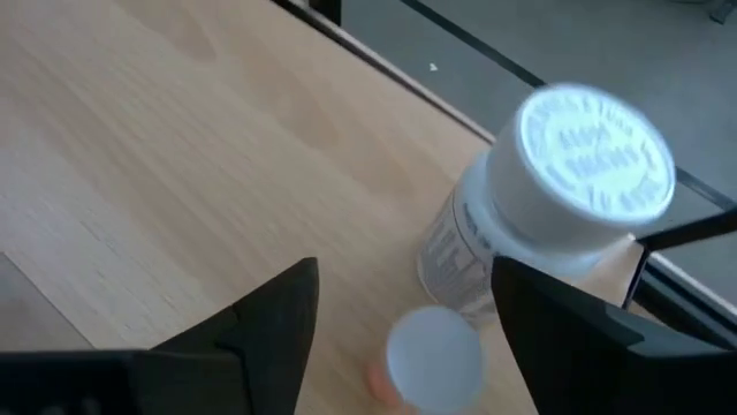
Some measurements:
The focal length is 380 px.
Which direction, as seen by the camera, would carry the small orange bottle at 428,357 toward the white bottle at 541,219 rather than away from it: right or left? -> right
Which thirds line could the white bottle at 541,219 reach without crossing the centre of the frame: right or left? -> right
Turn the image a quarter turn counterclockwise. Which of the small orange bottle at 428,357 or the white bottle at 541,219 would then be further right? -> the small orange bottle
